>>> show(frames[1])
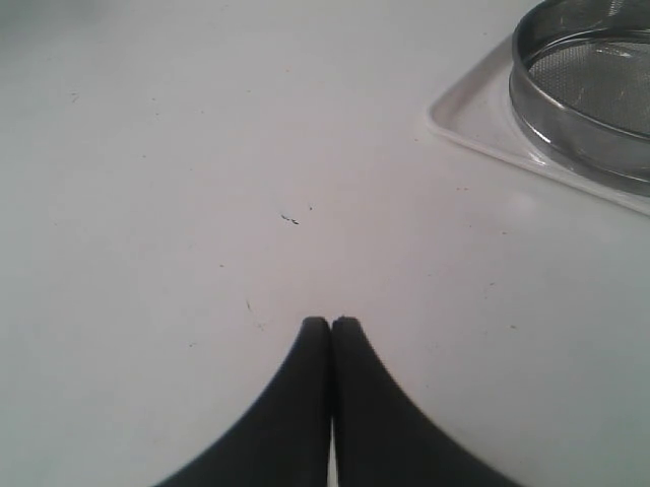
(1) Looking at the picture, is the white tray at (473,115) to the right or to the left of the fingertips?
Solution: right
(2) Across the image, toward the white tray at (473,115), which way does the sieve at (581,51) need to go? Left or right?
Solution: left
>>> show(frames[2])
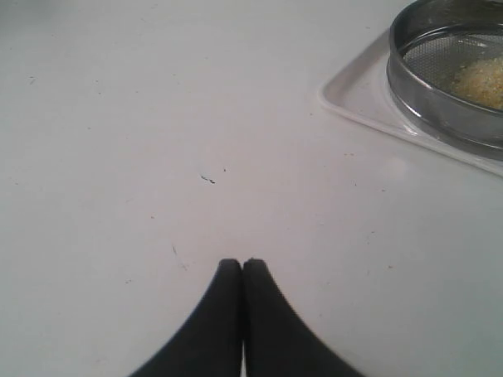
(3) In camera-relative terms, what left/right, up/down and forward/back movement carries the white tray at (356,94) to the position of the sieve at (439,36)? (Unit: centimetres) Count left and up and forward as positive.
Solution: [-9.8, 6.8, 4.1]
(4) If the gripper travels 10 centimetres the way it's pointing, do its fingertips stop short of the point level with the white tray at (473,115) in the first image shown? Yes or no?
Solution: yes
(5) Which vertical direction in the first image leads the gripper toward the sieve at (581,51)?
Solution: up
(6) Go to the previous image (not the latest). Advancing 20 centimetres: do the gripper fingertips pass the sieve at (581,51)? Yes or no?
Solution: no
